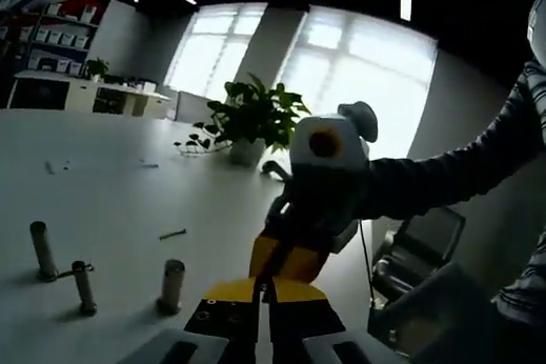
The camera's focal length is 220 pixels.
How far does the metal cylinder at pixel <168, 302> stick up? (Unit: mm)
around 65 mm

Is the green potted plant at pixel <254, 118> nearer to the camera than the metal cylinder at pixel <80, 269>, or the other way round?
the metal cylinder

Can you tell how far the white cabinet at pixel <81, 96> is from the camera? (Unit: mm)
around 1887 mm

